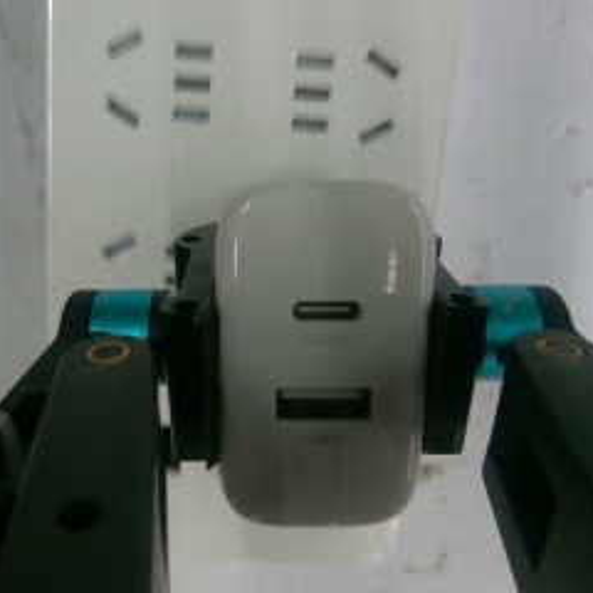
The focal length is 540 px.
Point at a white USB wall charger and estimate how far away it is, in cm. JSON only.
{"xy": [327, 265], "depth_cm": 6.2}
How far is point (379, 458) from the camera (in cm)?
6.7
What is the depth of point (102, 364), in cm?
6.1
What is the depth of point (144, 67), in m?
0.111
